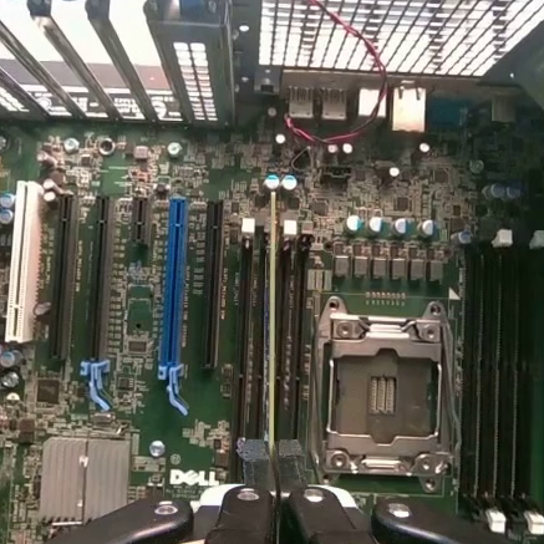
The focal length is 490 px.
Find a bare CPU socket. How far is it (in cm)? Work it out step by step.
Position in the image: (381, 391)
Edges: (379, 475), (389, 316)
Apparent span = √((389 − 379)² + (475 − 316)²) = 159 px
Actual span ≈ 8.5 cm
Depth = focal length × actual span ÷ apparent span = 490 × 8.5 ÷ 159 = 26.2 cm
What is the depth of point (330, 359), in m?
0.265
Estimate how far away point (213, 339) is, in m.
0.267
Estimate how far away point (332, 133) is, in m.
0.277
